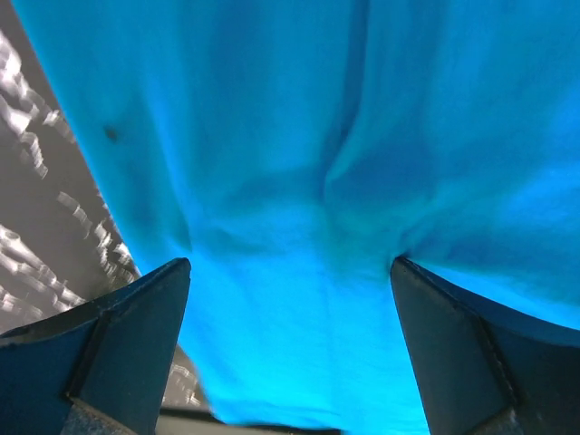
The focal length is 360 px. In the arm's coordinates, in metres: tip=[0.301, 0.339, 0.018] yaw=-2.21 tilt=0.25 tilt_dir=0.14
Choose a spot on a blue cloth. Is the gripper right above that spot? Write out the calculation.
Blue cloth: pixel (299, 144)
Where the gripper would land: (290, 264)
Gap right in the picture ≈ 0.004 m
Gap up in the picture ≈ 0.057 m
Picture right, in the arm's axes = (cos(yaw), sin(yaw)) = (cos(-2.21), sin(-2.21)) = (-0.597, -0.803)
Picture up, in the arm's axes = (-sin(yaw), cos(yaw)) = (0.803, -0.597)
Move = gap right · picture right + gap up · picture up = 0.004 · (-0.597, -0.803) + 0.057 · (0.803, -0.597) = (0.043, -0.037) m
Goal = tip + move = (0.301, 0.339) + (0.043, -0.037) = (0.344, 0.302) m
Distance to move = √(0.043² + (-0.037)²) = 0.057 m
Lined up (within 0.02 m)? 0.057 ≥ 0.02, so no
